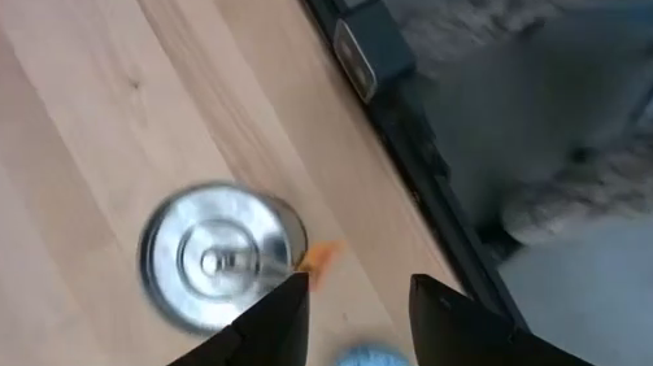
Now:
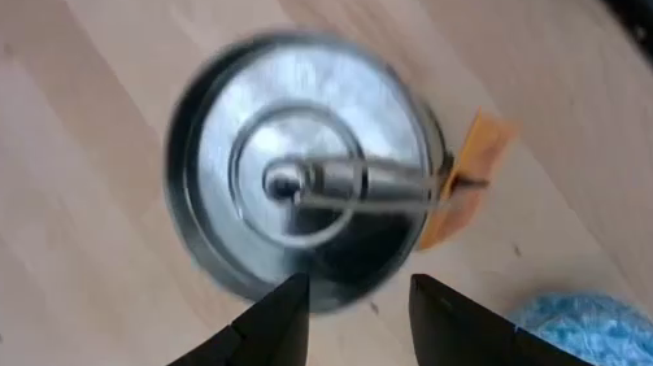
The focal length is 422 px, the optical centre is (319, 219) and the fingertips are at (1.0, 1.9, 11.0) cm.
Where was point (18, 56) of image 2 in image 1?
out of view
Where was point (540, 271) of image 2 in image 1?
[358, 330]
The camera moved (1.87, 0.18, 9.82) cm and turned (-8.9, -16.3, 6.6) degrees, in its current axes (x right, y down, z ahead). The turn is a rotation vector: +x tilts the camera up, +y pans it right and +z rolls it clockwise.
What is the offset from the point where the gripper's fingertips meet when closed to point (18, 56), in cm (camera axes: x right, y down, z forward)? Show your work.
Match in image 1: out of view, so can't triangulate
Depth by eye ~ 25.0 cm
Right of the camera ~ -18.1 cm
Down from the camera ~ -9.8 cm
Offset = (right, down, depth) - fingertips = (-18.1, -9.8, 25.0) - (1.0, 1.9, 11.0) = (-19.1, -11.7, 14.0) cm
If I closed now, would that point be between the fingertips? no
